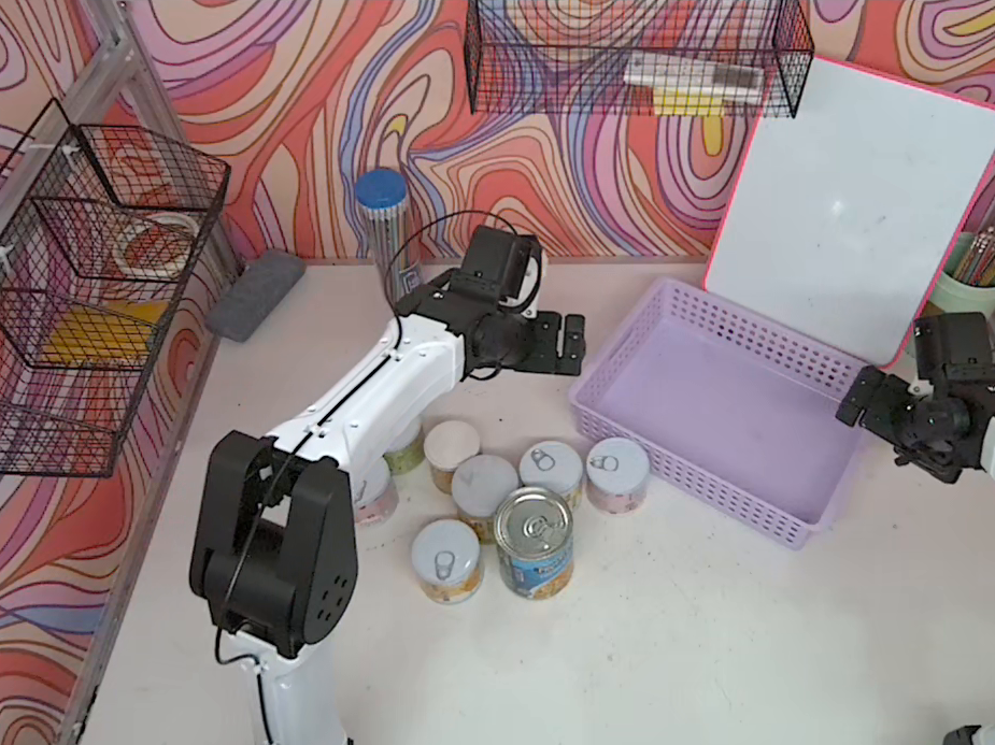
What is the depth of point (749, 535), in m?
0.939
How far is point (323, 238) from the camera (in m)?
1.231
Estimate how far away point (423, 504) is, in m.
0.967
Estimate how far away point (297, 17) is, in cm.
96.3
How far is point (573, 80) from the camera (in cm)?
103.8
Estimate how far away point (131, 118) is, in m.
1.005
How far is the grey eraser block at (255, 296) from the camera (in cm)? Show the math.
Edges: (217, 334), (293, 258)
Actual size ≈ 15.8 cm
Size in the image = √((293 - 217)² + (334 - 258)²) = 107 px
Focal length ≈ 790 px
Depth = focal length · actual size / size in the image = 790 · 15.8 / 107 = 116.7 cm
